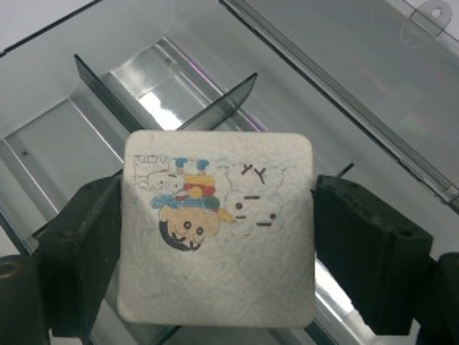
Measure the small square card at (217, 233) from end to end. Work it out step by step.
True size: about 5.3 cm
Opposite edges: (215, 325), (220, 132)
Apparent size = sqrt((220 - 215)^2 + (325 - 132)^2) = 193 px
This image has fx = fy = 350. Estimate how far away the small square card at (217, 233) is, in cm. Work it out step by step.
Depth = focal length * true size / apparent size = 350 * 5.3 / 193 = 9.6 cm
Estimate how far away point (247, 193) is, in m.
0.096
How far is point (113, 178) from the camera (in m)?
0.096
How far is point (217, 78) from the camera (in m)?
0.187
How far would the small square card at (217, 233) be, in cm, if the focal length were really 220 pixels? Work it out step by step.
Depth = focal length * true size / apparent size = 220 * 5.3 / 193 = 6.0 cm
